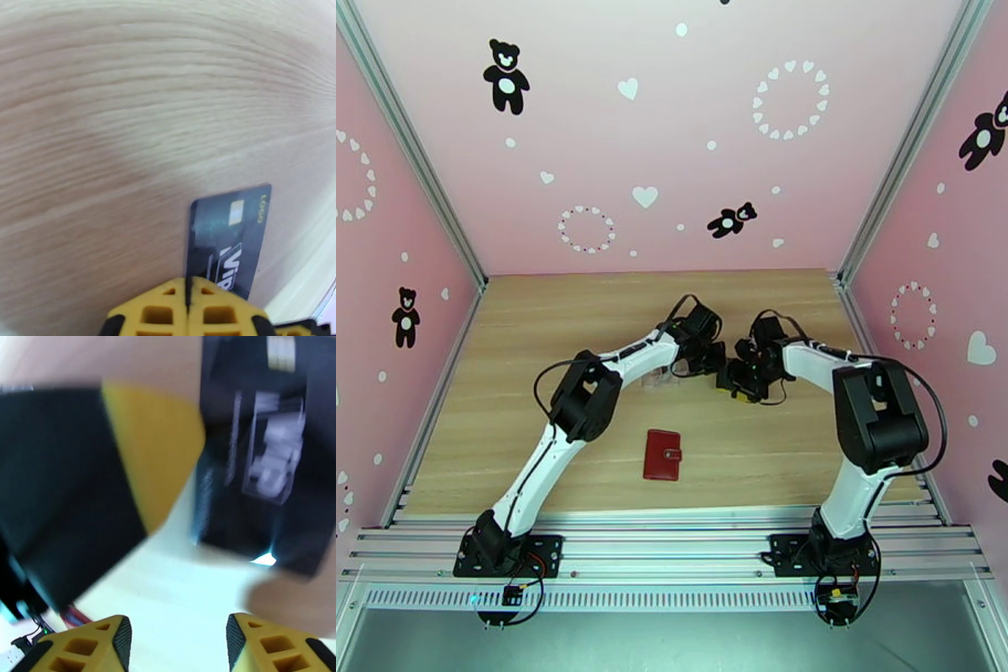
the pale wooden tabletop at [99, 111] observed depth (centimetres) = 6.0
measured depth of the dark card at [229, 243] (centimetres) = 10.1
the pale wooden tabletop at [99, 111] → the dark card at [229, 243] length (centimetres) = 8.0
